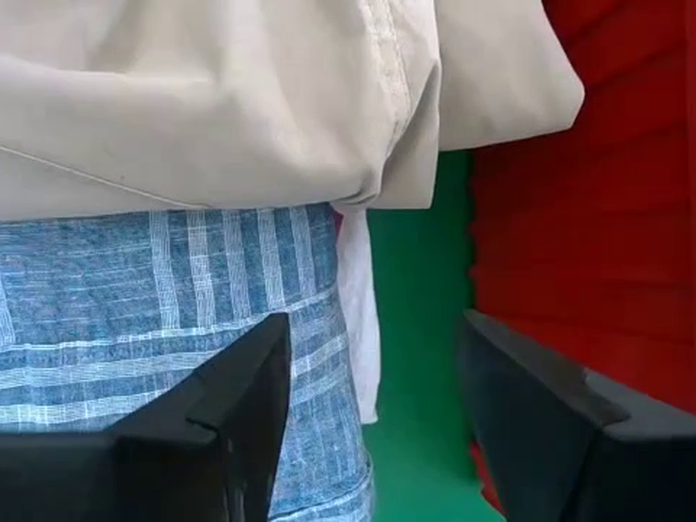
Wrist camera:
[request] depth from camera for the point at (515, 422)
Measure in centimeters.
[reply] Close to 8.0 cm.
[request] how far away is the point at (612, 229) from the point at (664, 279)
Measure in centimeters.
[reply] It's about 3.7 cm.
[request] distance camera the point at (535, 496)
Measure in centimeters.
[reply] Somewhere near 7.5 cm.
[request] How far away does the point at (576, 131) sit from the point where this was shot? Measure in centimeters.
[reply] Its depth is about 24.6 cm.
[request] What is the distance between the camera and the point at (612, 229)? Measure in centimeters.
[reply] 22.1 cm, roughly.
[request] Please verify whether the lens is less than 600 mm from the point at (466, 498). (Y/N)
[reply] Y
